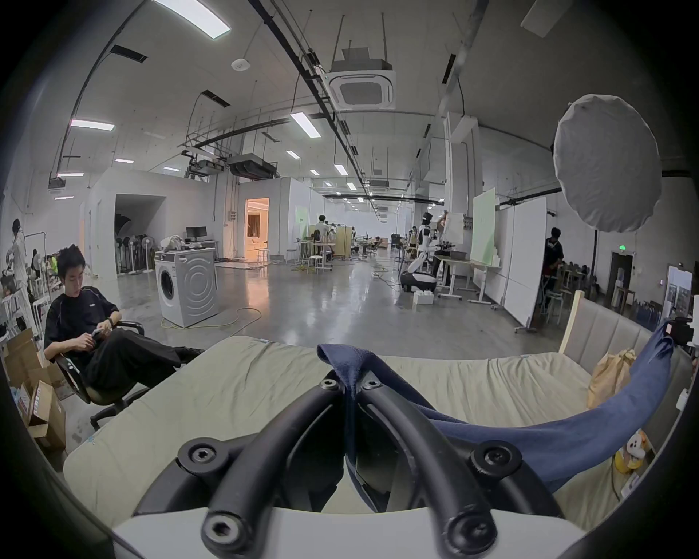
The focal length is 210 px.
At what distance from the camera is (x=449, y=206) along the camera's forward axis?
527.2 cm

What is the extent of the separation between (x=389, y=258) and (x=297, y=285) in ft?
11.892

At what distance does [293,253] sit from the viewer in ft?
22.043

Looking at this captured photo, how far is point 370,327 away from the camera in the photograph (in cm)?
238.7

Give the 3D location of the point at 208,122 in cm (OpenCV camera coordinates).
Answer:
(-428.0, -479.1, 404.8)

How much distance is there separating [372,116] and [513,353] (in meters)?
6.704

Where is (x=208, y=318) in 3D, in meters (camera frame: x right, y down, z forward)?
(-1.735, 0.464, 2.143)

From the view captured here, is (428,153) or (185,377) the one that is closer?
(185,377)

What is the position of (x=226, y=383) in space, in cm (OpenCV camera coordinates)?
(-46.7, 38.8, 63.4)

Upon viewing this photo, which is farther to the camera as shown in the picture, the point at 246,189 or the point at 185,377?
the point at 246,189

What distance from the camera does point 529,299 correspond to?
2112 mm

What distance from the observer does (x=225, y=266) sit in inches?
219.66

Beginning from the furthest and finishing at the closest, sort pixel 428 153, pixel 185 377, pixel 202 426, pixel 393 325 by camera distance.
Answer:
pixel 428 153
pixel 393 325
pixel 185 377
pixel 202 426

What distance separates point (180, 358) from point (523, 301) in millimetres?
3632

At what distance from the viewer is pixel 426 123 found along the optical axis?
15.510ft

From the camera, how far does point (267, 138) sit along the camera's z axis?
550.2cm

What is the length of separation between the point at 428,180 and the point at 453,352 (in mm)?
6452

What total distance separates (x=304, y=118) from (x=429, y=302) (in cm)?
424.1

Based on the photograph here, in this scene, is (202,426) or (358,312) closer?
(202,426)

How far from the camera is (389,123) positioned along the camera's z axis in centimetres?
511.9

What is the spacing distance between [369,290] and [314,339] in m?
2.137

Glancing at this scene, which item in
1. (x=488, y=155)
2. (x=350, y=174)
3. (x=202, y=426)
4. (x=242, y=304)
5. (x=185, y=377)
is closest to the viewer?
(x=202, y=426)

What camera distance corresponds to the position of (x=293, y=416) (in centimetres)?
6.4
